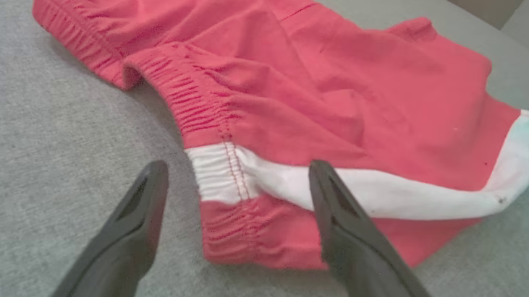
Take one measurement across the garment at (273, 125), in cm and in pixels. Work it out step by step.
True size ≈ 21.3 cm
Edge pixels: (87, 66), (511, 201)
Size in pixels = sqrt((511 - 87)^2 + (201 - 66)^2) = 445 px
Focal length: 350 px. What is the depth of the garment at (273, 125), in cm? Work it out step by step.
Depth = focal length * true size / size in pixels = 350 * 21.3 / 445 = 16.8 cm
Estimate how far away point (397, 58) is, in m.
0.26
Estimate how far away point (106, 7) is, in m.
0.18
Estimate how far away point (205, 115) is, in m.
0.13
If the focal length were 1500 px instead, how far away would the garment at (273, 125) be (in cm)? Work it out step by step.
Depth = focal length * true size / size in pixels = 1500 * 21.3 / 445 = 71.8 cm
